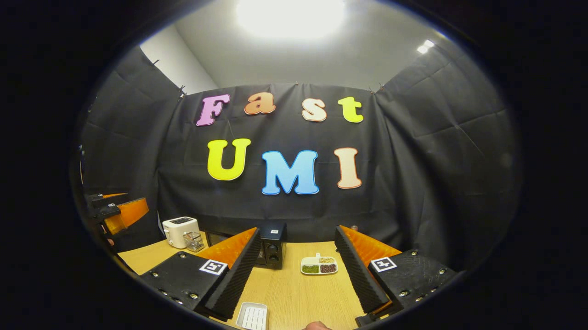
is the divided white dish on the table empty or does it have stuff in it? it has stuff in it, with small green and dark reddish items in its sections.
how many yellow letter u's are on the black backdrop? just one
Are the camera and the surface at (253,125) less than 20 inches apart? Reply YES or NO. NO
Nearer to camera: the surface at (367,100), or the spot at (271,251)? Going with the spot at (271,251).
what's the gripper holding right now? it isn't holding anything; its jaws are open with nothing between them.
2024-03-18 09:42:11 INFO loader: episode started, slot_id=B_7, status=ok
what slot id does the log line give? B_7
